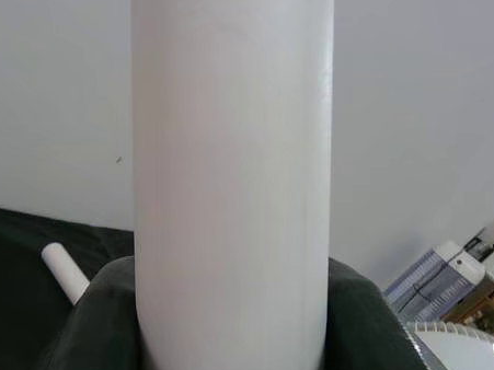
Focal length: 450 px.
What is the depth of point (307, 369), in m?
0.065
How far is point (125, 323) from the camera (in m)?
0.064
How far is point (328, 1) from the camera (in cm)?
6.4
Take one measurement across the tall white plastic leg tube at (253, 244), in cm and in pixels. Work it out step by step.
Real size: about 2.9 cm
Opposite edges: (136, 244), (326, 244)
Apparent size = 326 - 136 = 190 px
